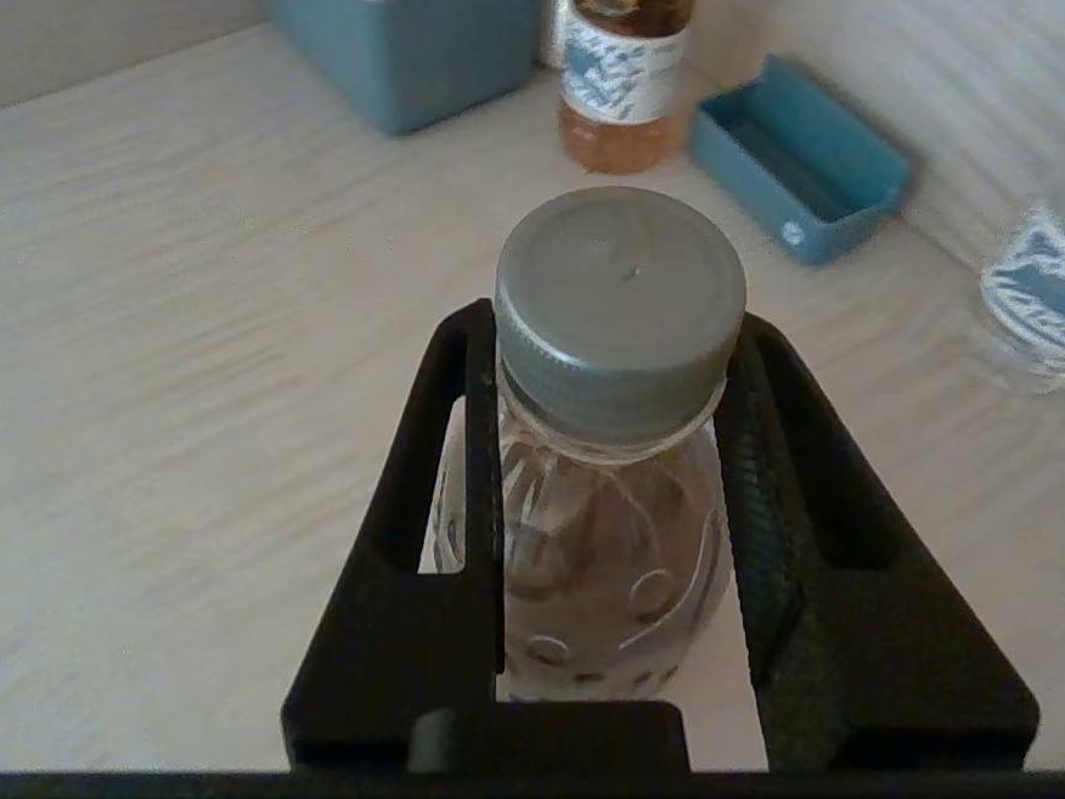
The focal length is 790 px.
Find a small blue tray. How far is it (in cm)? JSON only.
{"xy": [799, 161], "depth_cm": 44.6}
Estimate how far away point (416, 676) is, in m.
0.070
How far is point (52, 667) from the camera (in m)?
0.288
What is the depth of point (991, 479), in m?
0.347
